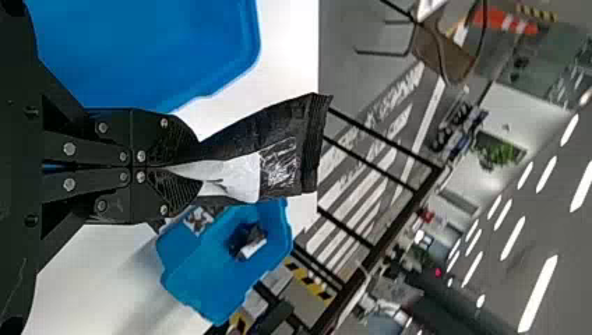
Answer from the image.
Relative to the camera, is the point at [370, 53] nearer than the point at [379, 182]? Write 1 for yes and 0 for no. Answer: 1
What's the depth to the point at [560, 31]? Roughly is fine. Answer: Approx. 800 cm
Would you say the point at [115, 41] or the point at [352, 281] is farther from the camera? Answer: The point at [352, 281]
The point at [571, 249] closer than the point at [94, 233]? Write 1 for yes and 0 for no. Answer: 0
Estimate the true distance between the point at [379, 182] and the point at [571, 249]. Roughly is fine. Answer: Approx. 275 cm
